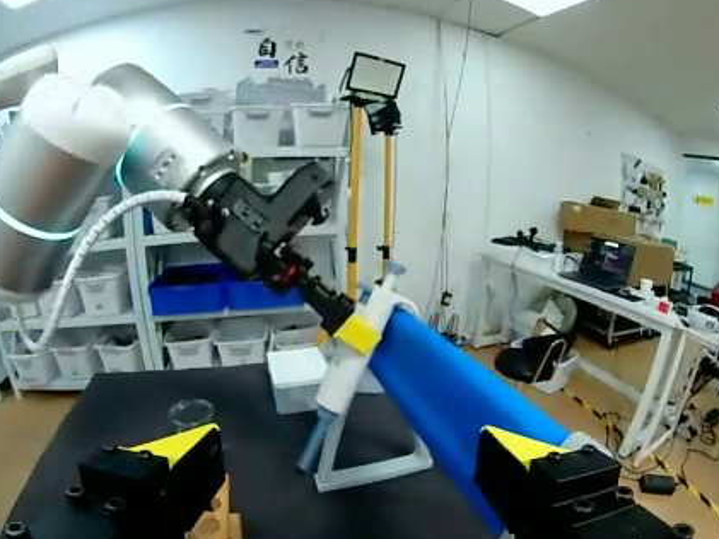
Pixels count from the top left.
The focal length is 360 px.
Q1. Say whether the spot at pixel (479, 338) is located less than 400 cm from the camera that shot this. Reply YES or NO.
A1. YES

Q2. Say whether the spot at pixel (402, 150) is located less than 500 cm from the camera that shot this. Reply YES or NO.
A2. YES

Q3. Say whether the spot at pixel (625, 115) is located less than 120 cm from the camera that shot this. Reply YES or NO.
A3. NO

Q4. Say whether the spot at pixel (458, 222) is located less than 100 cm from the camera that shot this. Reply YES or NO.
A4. NO

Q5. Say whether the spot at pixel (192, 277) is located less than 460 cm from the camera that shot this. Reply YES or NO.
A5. YES

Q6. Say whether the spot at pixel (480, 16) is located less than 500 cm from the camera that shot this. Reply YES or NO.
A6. YES

